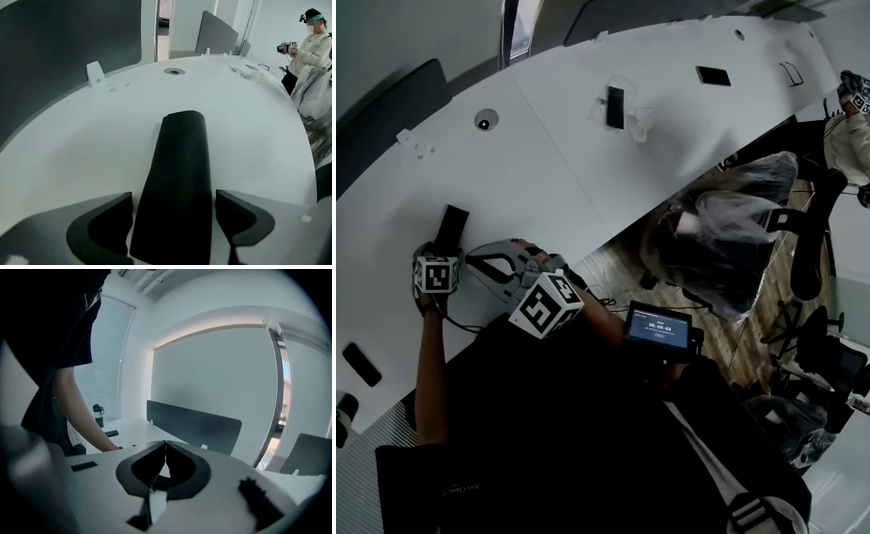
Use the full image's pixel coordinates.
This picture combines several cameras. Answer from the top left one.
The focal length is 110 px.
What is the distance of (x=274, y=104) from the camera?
26.3 centimetres

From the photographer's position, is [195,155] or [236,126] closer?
[195,155]

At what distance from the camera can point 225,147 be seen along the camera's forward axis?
14.2cm

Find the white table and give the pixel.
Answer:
(70, 153)

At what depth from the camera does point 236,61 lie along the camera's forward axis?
68.0 centimetres

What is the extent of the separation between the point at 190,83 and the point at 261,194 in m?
0.287

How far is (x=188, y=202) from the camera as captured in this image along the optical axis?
8.9 cm

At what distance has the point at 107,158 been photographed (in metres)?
0.130

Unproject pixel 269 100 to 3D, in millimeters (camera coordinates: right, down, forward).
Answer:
(370, -130, 283)

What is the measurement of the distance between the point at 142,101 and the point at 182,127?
11.6cm

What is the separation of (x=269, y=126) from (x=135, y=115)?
0.286 m

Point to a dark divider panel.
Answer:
[43, 54]

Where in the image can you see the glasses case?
(177,190)

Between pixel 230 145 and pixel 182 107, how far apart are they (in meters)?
0.111

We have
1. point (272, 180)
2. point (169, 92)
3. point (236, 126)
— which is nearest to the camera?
point (272, 180)

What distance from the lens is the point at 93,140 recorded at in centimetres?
14.8

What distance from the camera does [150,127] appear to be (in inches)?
6.50

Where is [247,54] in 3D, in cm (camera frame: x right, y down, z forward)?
(145.0, -151.1, 146.4)

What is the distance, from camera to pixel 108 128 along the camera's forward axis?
0.536 ft

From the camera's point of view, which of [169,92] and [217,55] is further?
[217,55]
